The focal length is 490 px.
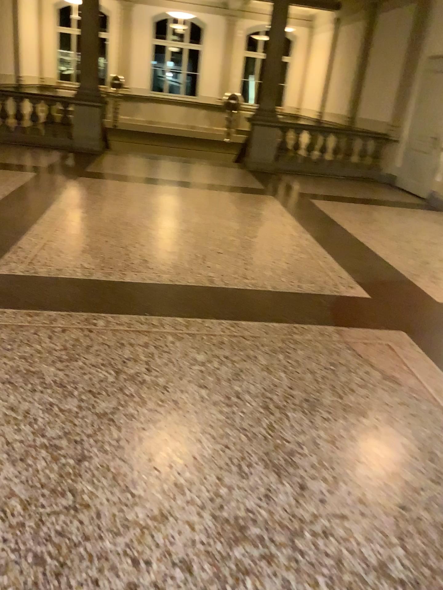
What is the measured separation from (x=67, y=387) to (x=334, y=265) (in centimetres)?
284

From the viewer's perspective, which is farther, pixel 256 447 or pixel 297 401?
pixel 297 401

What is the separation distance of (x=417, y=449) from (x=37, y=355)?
1841mm

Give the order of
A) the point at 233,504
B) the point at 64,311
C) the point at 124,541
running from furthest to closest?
the point at 64,311, the point at 233,504, the point at 124,541

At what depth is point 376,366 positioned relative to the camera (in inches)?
108

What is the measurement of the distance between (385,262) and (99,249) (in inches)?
102

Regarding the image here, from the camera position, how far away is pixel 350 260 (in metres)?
4.57

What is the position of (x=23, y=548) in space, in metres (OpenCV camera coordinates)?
(-0.59, 0.77, 1.46)

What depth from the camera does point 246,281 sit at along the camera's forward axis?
3672 millimetres

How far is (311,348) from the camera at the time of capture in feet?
9.38

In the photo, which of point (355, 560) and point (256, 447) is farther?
point (256, 447)

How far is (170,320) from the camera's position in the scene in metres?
3.01

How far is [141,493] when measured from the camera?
1698 mm

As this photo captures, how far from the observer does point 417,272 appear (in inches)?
175

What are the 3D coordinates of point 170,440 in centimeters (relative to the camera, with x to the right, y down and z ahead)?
(-20, 61, 196)

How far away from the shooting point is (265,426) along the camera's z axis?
83.4 inches

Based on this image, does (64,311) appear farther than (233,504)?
Yes

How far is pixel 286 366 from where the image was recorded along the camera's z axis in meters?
2.63

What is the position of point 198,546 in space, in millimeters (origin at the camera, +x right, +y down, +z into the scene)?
(-69, 804, 1528)

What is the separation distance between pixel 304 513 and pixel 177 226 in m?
3.56

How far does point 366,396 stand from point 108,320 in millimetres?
1510

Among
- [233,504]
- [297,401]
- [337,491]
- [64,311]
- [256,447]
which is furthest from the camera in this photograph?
[64,311]

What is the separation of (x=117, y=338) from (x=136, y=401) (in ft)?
2.00
